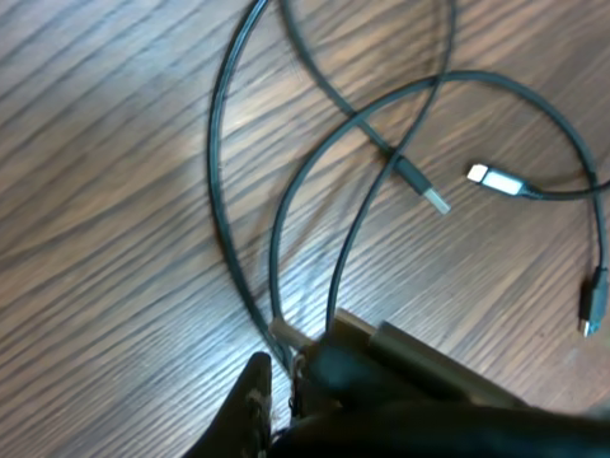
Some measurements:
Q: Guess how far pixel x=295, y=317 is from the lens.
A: ~0.191 m
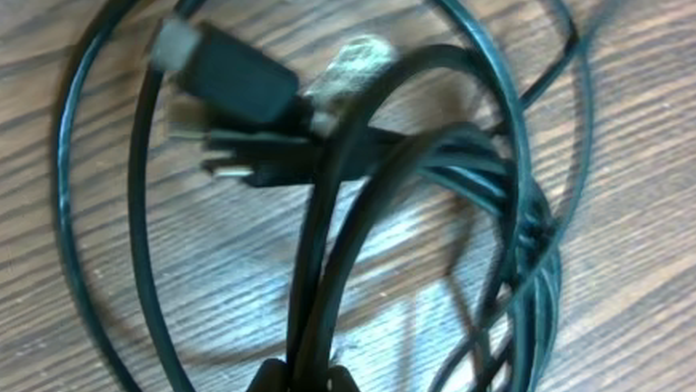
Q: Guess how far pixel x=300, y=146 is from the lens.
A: ~0.139 m
